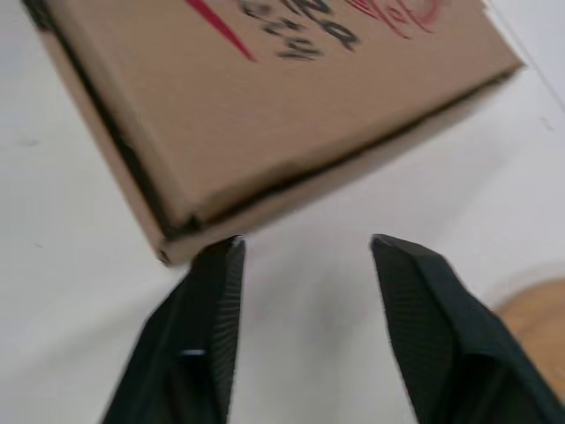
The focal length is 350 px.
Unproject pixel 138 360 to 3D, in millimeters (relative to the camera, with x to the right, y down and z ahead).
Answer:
(-26, 27, 62)

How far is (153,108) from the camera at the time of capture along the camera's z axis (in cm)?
8.8

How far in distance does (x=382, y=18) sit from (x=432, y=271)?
0.112 metres

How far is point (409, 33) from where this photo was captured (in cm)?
14.1

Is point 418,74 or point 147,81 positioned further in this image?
point 418,74

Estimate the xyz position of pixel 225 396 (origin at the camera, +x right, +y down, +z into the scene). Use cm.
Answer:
(-1.3, 3.9, 7.4)

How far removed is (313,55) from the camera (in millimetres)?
115

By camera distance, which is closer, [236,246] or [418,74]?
[236,246]

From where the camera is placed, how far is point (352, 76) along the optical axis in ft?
0.389

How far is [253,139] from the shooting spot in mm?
93

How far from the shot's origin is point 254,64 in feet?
0.341

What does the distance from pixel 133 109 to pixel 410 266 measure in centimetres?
7.7

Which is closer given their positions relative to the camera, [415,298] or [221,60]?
[415,298]

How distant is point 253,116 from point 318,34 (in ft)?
0.154

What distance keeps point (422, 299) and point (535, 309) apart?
0.479ft

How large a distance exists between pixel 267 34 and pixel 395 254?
0.080 meters

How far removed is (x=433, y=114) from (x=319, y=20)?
61 mm

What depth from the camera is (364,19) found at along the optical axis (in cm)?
13.3

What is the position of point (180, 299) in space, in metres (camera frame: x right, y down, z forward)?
(-0.021, 0.017, 0.069)

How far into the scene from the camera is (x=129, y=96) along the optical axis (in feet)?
0.288

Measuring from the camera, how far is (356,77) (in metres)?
0.119
